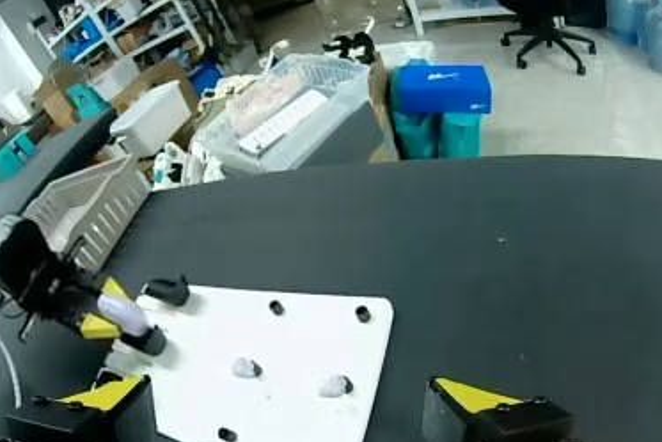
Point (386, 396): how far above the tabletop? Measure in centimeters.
0.0 cm
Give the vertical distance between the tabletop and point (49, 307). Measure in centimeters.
10.1 cm
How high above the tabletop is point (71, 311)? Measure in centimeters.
9.0 cm
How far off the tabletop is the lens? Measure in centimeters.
26.5 cm
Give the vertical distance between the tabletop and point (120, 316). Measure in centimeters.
7.1 cm
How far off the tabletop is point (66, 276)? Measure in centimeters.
10.2 cm
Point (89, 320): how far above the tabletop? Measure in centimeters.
7.9 cm
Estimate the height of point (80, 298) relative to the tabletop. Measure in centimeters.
8.8 cm
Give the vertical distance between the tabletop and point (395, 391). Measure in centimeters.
0.0 cm
